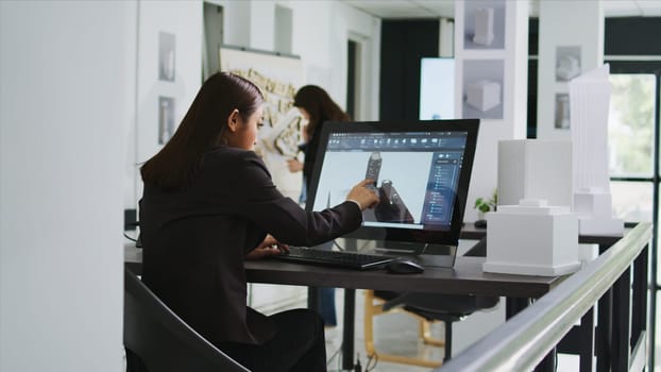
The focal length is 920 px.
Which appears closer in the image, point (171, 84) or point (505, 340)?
point (505, 340)

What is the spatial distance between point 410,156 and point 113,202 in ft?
4.68

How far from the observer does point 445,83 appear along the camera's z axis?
9.34 m

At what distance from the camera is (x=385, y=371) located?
15.3 feet

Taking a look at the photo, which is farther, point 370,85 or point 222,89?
point 370,85

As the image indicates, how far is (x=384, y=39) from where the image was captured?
9.73 meters

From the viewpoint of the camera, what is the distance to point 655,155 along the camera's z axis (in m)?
8.15

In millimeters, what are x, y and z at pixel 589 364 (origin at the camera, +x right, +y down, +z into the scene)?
(436, 300, 1543)

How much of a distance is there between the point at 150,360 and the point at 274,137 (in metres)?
4.55

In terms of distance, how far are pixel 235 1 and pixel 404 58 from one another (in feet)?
11.1

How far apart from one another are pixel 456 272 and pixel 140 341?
0.69 metres

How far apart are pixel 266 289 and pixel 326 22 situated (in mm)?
2543

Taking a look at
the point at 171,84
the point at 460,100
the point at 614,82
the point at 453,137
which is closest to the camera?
the point at 453,137

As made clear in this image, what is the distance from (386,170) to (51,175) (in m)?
1.51

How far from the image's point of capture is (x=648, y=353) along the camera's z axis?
4.29 metres

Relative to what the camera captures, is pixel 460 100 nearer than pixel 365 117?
Yes

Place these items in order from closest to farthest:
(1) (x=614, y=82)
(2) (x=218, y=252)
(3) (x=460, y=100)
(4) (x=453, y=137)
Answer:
(2) (x=218, y=252) < (4) (x=453, y=137) < (3) (x=460, y=100) < (1) (x=614, y=82)

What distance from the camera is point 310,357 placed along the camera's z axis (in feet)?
7.00

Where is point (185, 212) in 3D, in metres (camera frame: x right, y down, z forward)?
(-0.29, 0.05, 1.86)

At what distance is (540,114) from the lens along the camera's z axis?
27.2 ft

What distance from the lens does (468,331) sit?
4.50 meters

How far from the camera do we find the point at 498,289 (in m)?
1.77

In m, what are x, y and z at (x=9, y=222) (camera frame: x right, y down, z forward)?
(-0.27, 0.03, 0.78)
